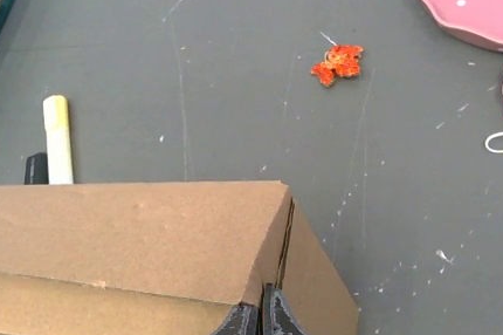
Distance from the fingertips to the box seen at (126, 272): 4.9 centimetres.
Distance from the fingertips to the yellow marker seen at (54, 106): 42.0 centimetres.
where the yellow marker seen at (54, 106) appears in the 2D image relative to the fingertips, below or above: Above.
